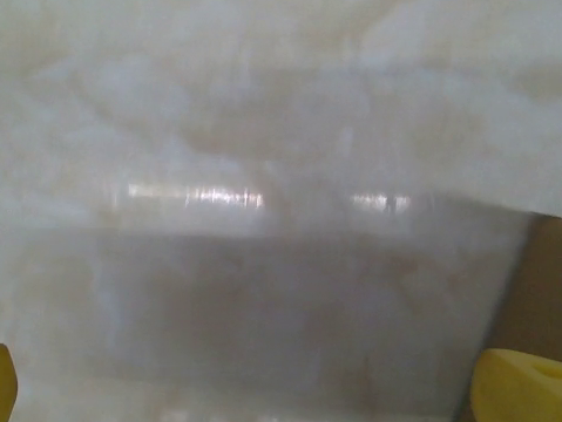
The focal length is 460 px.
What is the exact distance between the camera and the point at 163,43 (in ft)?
0.600

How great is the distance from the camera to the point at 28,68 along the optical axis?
184mm

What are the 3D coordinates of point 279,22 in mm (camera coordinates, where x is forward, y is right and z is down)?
(182, -1, -75)

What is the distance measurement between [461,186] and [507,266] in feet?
0.118

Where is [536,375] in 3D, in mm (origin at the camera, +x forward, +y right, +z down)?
(82, 43, 28)

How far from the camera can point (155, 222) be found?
189 mm

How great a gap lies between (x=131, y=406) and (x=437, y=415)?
0.127 meters

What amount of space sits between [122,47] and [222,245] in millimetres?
91

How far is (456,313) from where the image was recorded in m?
0.190

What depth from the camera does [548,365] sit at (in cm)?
8.8

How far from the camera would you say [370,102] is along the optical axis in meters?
0.184

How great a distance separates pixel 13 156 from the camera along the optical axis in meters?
0.187

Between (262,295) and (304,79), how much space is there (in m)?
0.089

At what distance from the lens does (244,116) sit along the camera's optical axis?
0.606ft

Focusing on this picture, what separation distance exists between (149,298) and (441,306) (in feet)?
0.390

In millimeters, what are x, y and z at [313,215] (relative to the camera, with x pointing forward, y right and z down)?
(188, 13, 2)

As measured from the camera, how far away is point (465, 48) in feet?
0.596

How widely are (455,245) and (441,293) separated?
2.0cm
